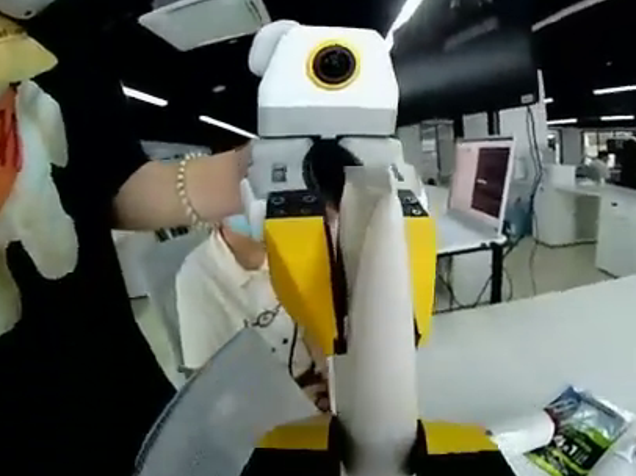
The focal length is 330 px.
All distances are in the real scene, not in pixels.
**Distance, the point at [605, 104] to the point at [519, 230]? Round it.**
approx. 130 inches

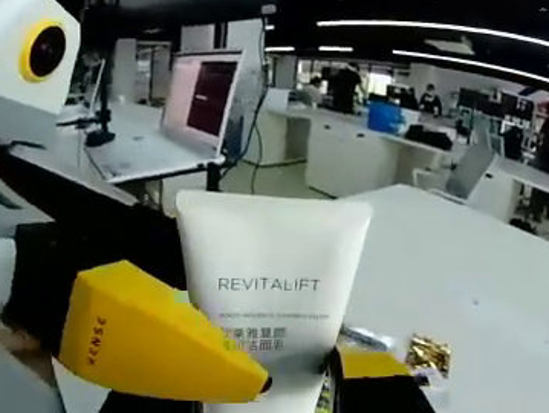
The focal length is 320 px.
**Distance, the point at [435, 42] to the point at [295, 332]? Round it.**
approx. 256 inches

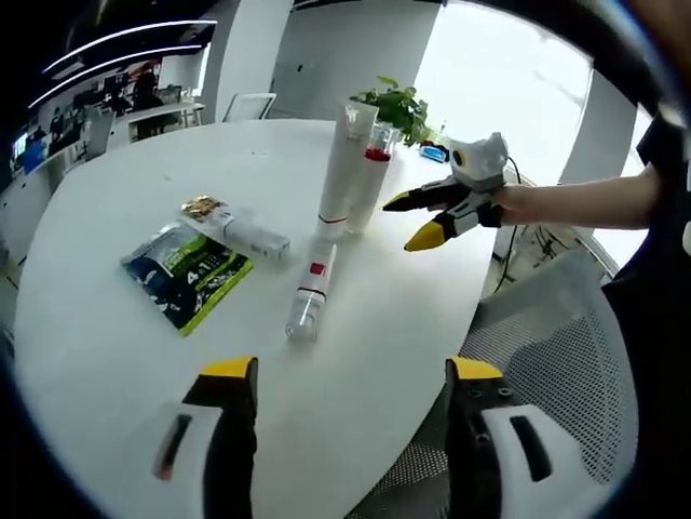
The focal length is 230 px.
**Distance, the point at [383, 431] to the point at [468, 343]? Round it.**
approx. 7 inches

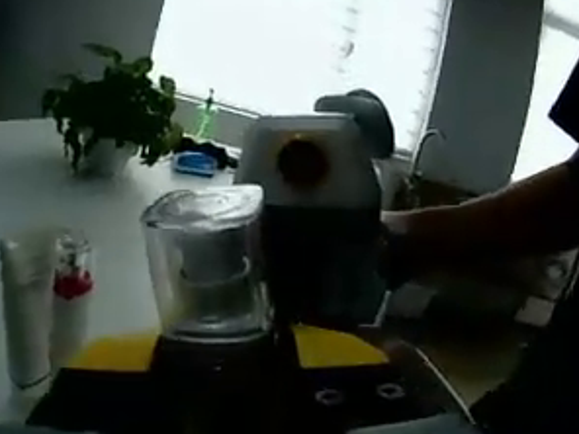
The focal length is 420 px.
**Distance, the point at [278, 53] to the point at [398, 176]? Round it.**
approx. 41 inches

